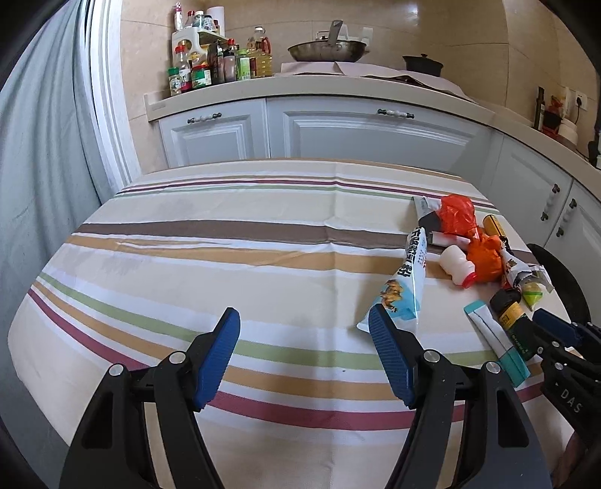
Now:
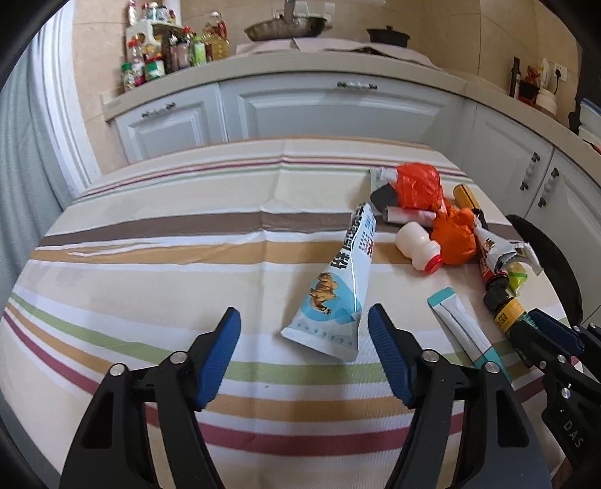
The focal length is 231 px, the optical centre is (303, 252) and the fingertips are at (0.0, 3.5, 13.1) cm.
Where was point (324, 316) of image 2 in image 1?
[392, 313]
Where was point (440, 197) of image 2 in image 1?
[474, 225]
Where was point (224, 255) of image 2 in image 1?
[295, 261]
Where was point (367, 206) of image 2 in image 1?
[422, 229]
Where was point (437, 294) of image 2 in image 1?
[471, 304]
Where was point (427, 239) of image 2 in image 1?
[464, 260]
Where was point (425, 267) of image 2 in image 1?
[462, 282]
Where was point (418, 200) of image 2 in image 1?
[458, 227]
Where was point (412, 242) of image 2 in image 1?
[453, 261]
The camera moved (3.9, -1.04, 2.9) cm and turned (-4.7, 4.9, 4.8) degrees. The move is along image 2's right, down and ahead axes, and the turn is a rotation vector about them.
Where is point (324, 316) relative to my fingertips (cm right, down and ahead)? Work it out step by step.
Match in image 1: (392, 313)
Lens distortion: too large to triangulate
Depth ≈ 12.4 cm
Right of the camera = (x - centre x) * depth / focal length = (324 - 303) * 12.4 / 231 = 1.1 cm
Down from the camera = (y - centre y) * depth / focal length = (316 - 252) * 12.4 / 231 = 3.4 cm
From the fingertips = (right, down, depth) - fingertips = (1.1, 3.4, 12.4) - (0.0, 3.5, 13.1) = (1.1, -0.1, -0.7) cm
Is that point where the fingertips would close? yes
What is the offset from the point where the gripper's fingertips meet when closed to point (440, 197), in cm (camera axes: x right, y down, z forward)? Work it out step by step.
Match in image 1: (474, 225)
Lens distortion: too large to triangulate
Depth ≈ 17.3 cm
Right of the camera ≈ 11.9 cm
Down from the camera ≈ -4.8 cm
From the fingertips = (right, down, depth) - fingertips = (11.9, -4.8, 17.3) - (0.0, 3.5, 13.1) = (11.9, -8.3, 4.2) cm
Is that point where the fingertips would close? no
